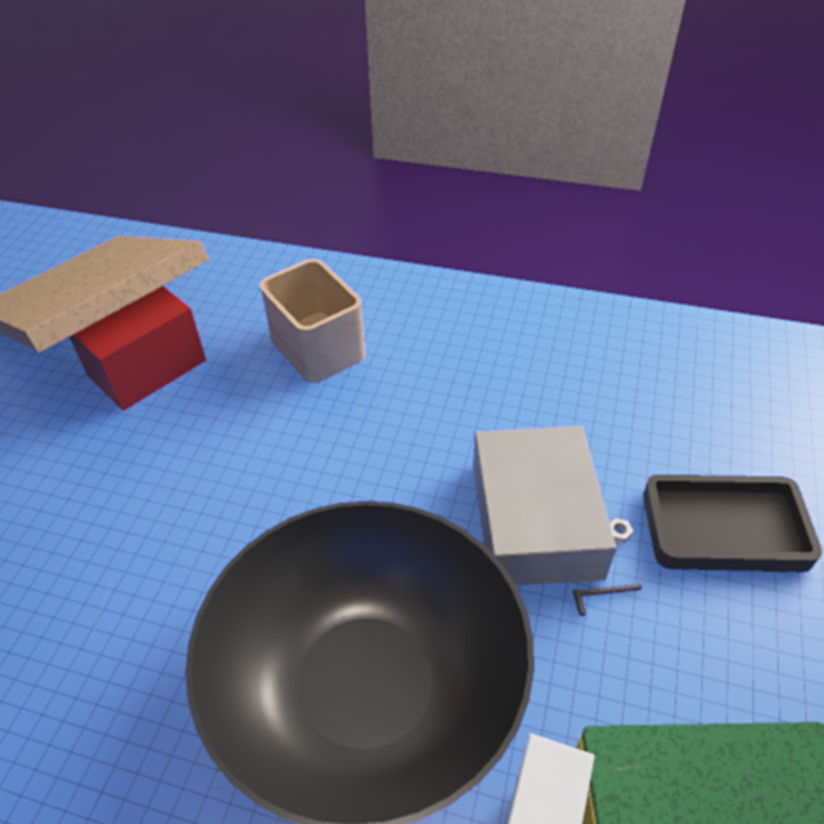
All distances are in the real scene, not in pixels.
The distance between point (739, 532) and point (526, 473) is 13.5 cm.
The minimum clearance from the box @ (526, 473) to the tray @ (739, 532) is 3.3 cm.
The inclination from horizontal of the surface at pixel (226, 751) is 63 deg.
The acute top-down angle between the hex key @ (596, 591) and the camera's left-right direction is 7 deg.
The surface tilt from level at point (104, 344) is 0 deg.
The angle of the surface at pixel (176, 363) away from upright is 0 deg.
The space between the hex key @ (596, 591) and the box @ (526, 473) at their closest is 0.5 cm.
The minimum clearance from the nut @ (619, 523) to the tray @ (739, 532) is 1.2 cm.
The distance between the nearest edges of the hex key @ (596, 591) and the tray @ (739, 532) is 2.0 cm.
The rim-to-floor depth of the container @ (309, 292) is 5.0 cm.
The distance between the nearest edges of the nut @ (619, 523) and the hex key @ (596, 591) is 2.8 cm.
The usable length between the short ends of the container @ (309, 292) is 6.3 cm.
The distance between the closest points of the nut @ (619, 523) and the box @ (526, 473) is 0.8 cm.
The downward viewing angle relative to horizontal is 48 deg.
